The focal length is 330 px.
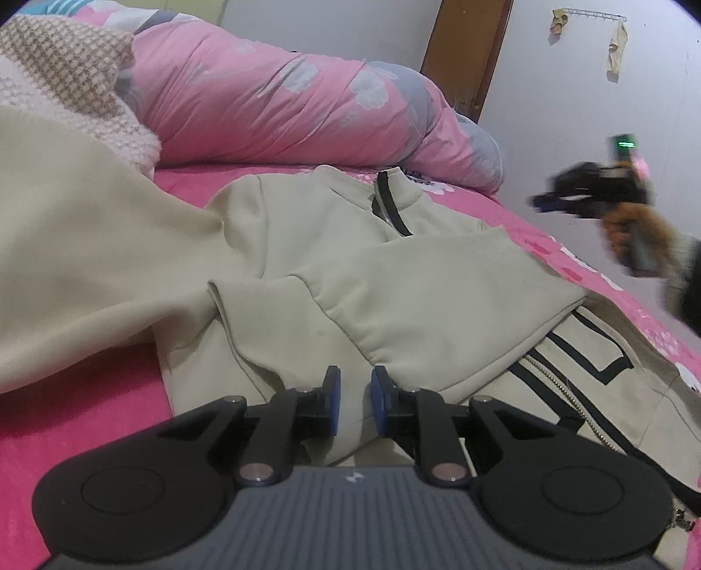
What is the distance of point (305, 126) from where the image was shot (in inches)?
19.17

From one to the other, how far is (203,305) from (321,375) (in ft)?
0.218

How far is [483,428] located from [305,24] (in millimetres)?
2722

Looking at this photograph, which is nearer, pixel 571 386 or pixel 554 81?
pixel 571 386

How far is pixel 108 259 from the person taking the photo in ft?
0.475

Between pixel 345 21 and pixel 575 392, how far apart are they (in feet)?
9.021

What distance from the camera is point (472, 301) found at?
0.247 meters

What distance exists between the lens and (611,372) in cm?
22.1

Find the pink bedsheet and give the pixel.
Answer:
[79, 421]

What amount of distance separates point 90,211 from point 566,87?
1897 millimetres

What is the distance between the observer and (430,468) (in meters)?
0.061

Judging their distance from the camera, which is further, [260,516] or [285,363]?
[285,363]

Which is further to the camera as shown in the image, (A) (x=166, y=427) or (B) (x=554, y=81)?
(B) (x=554, y=81)

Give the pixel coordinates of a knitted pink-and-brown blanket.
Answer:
(61, 79)

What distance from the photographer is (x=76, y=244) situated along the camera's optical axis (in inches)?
4.99

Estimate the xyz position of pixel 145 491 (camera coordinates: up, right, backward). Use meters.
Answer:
(-0.039, -0.041, -0.046)

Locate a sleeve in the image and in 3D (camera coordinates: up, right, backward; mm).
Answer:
[416, 302], at (-3, 45, -222)

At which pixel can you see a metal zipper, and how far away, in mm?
[565,390], 186 mm

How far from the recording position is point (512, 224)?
2.147 feet

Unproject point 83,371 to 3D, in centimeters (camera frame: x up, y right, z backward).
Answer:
(-3.8, -13.6, -11.9)

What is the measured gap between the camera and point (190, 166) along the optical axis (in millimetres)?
427
